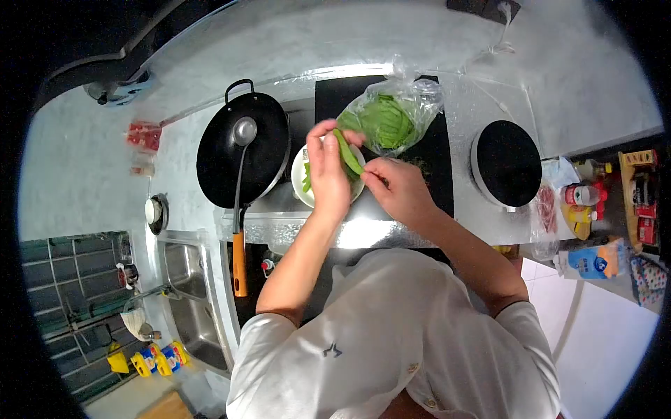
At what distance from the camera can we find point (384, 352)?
0.194 m

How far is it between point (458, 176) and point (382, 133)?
27.8cm

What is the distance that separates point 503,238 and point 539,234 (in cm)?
16.0

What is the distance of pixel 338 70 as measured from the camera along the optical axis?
0.592 m

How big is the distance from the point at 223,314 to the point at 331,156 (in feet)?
2.651

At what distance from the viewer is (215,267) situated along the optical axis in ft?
2.321

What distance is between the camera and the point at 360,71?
0.591m

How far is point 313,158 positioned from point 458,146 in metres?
0.491

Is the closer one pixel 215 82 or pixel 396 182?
pixel 396 182

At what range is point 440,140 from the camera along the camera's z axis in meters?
0.484

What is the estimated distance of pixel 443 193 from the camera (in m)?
0.490

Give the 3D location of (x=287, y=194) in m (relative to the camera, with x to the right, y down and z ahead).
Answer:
(-0.181, -0.060, 0.649)

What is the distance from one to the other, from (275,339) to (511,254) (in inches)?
60.51

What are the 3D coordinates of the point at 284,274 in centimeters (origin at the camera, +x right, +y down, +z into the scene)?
(-10.0, 9.8, 33.2)

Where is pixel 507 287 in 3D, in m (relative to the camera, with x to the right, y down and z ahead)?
(0.261, 0.119, 0.261)

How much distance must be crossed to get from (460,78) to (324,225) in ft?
2.190

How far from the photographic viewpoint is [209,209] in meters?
0.695

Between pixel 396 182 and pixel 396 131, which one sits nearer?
pixel 396 182

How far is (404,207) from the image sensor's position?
0.956 ft

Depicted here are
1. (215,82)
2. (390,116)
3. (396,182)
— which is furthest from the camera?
(215,82)

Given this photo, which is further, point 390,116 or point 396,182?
point 390,116

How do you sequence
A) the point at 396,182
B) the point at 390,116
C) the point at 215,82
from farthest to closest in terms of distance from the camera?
the point at 215,82, the point at 390,116, the point at 396,182

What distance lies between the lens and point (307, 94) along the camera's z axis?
2.097 ft
